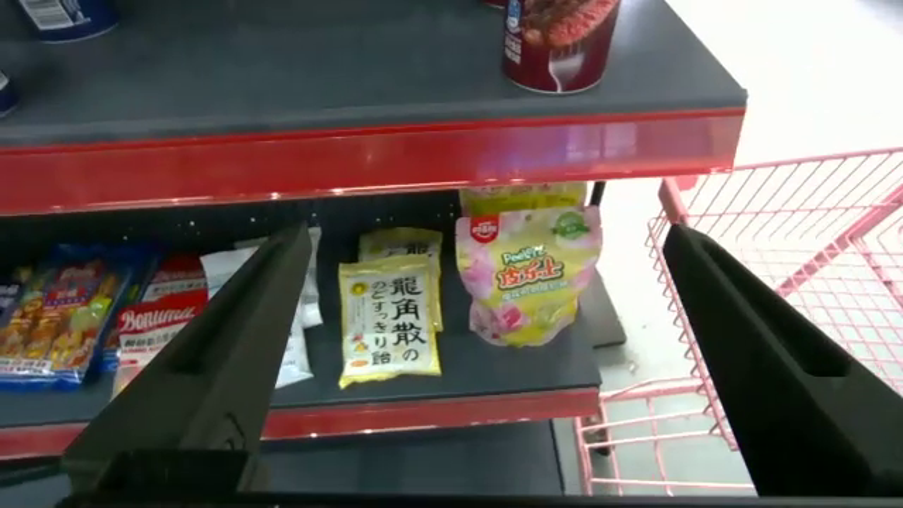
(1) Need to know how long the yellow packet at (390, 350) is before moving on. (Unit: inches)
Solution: Roughly 6.8 in
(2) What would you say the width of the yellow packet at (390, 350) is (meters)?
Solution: Roughly 0.122 m
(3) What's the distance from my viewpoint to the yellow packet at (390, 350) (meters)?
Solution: Roughly 0.617 m
